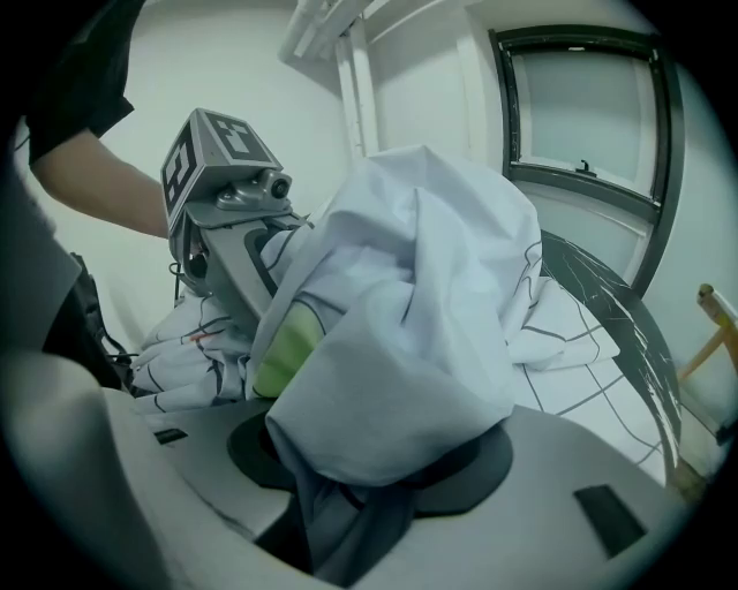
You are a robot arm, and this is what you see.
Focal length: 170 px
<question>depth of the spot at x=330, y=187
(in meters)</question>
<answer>1.243 meters</answer>
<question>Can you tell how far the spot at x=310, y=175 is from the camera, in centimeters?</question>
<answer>112.6 centimeters</answer>
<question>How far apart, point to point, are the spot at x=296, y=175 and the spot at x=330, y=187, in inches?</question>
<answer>10.9 inches</answer>
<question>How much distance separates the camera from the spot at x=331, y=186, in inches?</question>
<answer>48.9 inches</answer>
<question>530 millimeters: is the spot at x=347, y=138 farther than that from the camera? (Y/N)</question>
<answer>Y</answer>
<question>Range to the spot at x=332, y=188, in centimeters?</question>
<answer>125.4 centimeters</answer>
